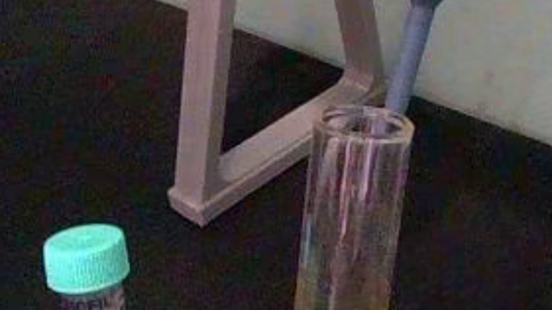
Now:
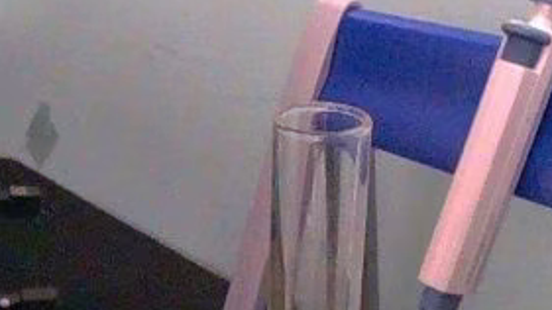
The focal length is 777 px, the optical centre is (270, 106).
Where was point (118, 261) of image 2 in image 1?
[92, 17]
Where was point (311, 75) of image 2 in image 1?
out of view
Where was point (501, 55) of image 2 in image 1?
out of view
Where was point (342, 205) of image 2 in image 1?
moved
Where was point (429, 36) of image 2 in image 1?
out of view
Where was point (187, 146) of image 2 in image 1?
out of view
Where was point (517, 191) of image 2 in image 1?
out of view
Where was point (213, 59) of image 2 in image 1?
out of view
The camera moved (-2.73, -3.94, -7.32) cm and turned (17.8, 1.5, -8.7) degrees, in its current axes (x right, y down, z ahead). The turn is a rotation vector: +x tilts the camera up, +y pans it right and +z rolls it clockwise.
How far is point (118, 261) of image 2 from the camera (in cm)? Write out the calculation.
In image 1: (92, 17)
Lens distortion: small
With the camera's turn undone = (92, 17) rotated by (-17.8, -1.5, 8.7) degrees = (66, 232)
Shift in x = 66 - 118 = -52 px
Pixels from centre = 66 - 270 = -204 px
Depth = (focal length × move right - pixels from centre × move ahead) / shift = (777 × (-2.73) - (-204) × (-7.32)) / (-52) = (-2121.21 - 1493.28) / (-52) = -3614.49 / (-52) = 69.5 cm
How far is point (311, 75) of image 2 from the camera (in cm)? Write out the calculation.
In image 1: out of view, so can't triangulate
Estimated depth ≈ 42.1 cm
